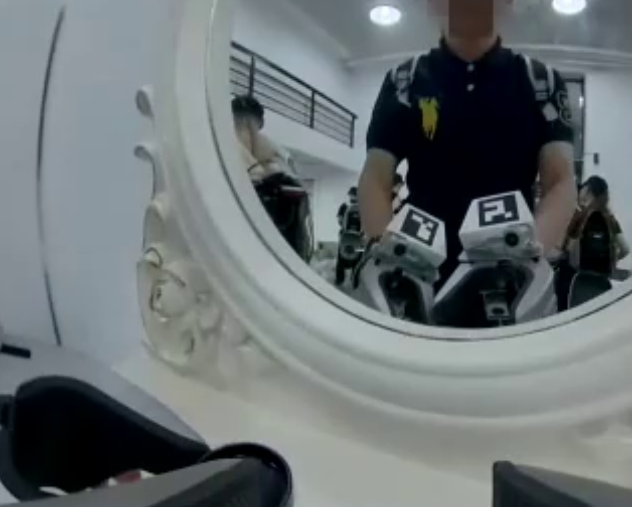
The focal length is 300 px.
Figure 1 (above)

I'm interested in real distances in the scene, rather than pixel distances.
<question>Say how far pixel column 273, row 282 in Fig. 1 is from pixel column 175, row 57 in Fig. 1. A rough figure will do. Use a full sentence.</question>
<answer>A string stretched from pixel column 273, row 282 in Fig. 1 to pixel column 175, row 57 in Fig. 1 would measure 10 in.</answer>
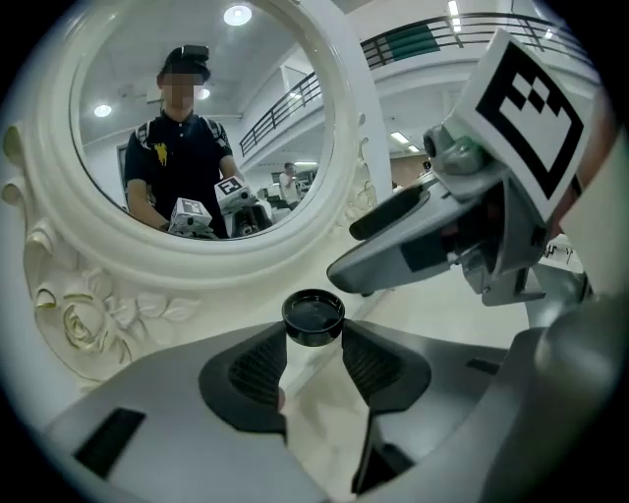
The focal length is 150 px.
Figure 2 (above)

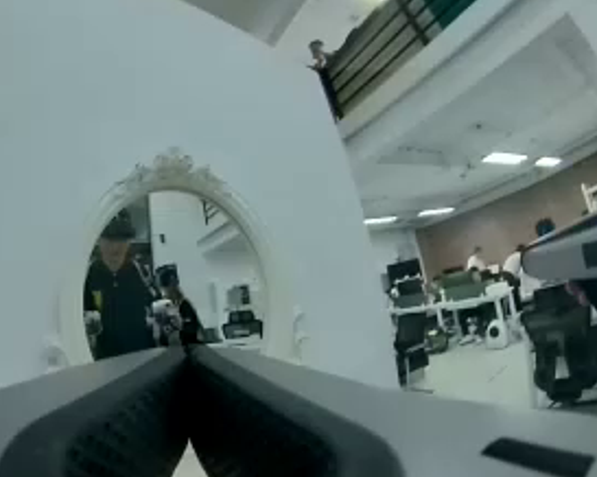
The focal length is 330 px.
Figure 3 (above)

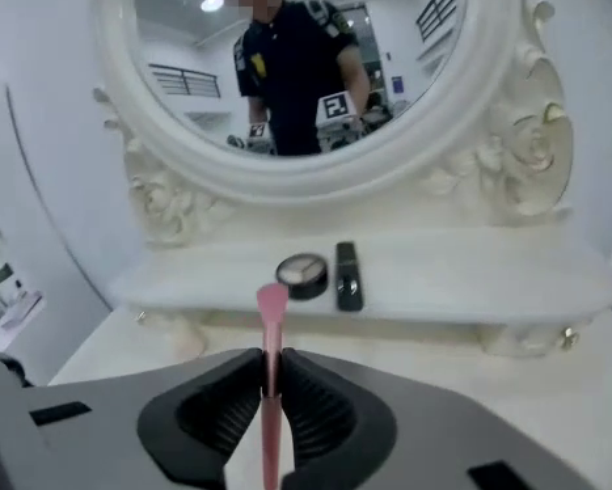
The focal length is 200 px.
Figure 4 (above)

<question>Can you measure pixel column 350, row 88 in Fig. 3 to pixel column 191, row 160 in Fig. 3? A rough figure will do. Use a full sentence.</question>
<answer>Pixel column 191, row 160 in Fig. 3 lies at a distance from pixel column 350, row 88 in Fig. 3 of about 144 in.</answer>
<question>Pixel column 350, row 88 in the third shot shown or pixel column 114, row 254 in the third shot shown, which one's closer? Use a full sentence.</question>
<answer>Out of pixel column 114, row 254 in the third shot shown and pixel column 350, row 88 in the third shot shown, closest to the camera is pixel column 114, row 254 in the third shot shown.</answer>
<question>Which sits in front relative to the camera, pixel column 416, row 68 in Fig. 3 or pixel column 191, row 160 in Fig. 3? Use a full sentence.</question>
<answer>Looking at pixel column 416, row 68 in Fig. 3 and pixel column 191, row 160 in Fig. 3, what sits nearer the lens is pixel column 191, row 160 in Fig. 3.</answer>
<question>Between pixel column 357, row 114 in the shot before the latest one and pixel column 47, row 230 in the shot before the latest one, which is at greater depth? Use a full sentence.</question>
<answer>Comparing how far pixel column 357, row 114 in the shot before the latest one and pixel column 47, row 230 in the shot before the latest one are from the camera, the farther is pixel column 357, row 114 in the shot before the latest one.</answer>
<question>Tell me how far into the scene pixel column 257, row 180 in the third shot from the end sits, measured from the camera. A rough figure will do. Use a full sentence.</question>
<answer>The photo places pixel column 257, row 180 in the third shot from the end at a depth of 161 in.</answer>
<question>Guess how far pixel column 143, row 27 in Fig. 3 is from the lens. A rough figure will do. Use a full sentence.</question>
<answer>The distance between the lens and pixel column 143, row 27 in Fig. 3 is 35 in.</answer>
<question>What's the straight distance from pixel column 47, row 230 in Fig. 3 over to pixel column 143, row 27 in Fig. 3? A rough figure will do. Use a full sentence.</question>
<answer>The straight-line distance between pixel column 47, row 230 in Fig. 3 and pixel column 143, row 27 in Fig. 3 is 31 in.</answer>
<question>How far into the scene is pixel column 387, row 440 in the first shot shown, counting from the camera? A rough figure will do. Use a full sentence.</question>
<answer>In camera coordinates, pixel column 387, row 440 in the first shot shown has a depth of 8 in.</answer>
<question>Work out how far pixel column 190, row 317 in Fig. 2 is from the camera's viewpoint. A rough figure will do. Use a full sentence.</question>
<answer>The photo places pixel column 190, row 317 in Fig. 2 at a depth of 5 in.</answer>
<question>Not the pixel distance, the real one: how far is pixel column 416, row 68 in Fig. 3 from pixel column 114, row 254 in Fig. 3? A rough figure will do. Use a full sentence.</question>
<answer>The Euclidean distance from pixel column 416, row 68 in Fig. 3 to pixel column 114, row 254 in Fig. 3 measures 132 in.</answer>
